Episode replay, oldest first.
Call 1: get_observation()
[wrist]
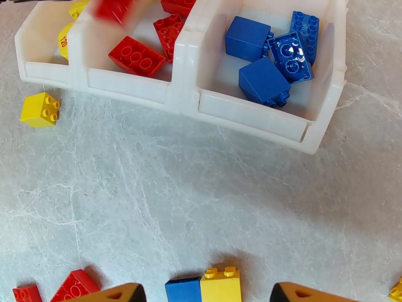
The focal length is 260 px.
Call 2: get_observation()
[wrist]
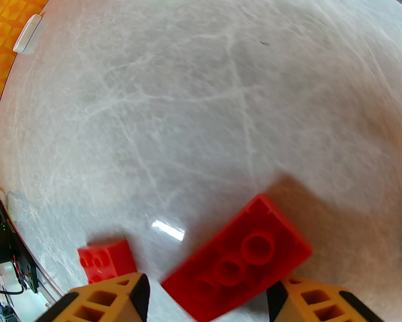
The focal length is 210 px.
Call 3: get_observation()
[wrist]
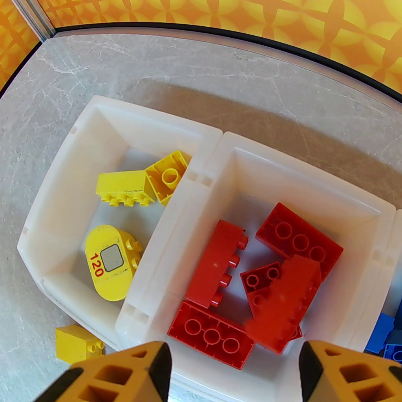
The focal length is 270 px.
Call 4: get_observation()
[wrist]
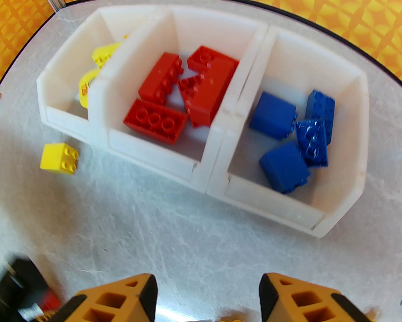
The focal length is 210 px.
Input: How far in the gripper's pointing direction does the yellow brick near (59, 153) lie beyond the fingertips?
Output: 130 mm
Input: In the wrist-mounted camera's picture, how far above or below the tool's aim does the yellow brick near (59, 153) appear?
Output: 13 mm up
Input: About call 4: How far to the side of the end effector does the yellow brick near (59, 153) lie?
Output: 168 mm to the left
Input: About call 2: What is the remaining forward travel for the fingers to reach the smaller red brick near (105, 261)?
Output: 12 mm
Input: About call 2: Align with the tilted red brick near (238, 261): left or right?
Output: right
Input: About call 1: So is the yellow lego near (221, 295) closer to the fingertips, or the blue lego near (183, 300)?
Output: the yellow lego
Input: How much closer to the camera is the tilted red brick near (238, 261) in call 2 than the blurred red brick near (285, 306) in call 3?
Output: 96 mm
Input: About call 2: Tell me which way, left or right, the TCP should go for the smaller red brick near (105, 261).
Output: left
